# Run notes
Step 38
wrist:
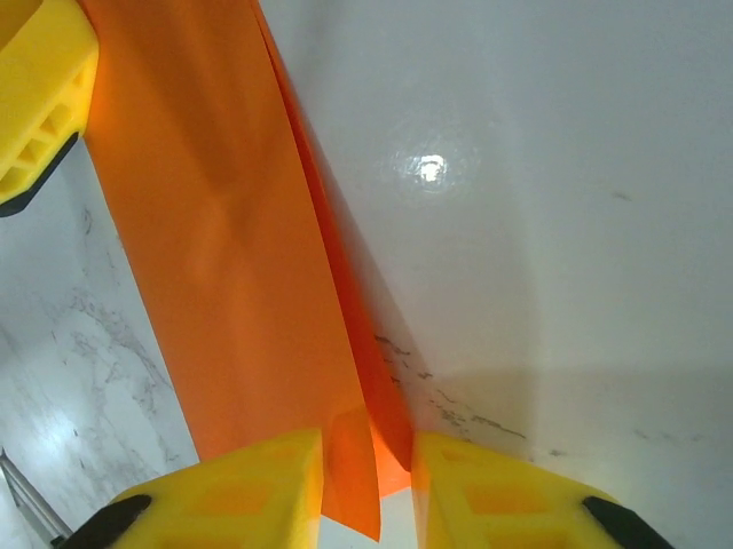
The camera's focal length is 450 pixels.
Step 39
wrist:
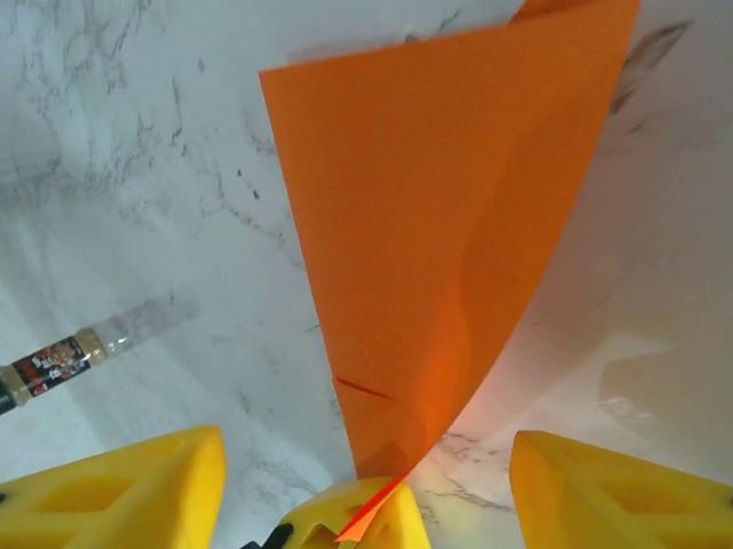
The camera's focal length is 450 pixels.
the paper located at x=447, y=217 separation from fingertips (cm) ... 5.3
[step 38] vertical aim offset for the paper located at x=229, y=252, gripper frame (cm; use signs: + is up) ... +3.0
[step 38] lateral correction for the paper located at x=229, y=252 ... left
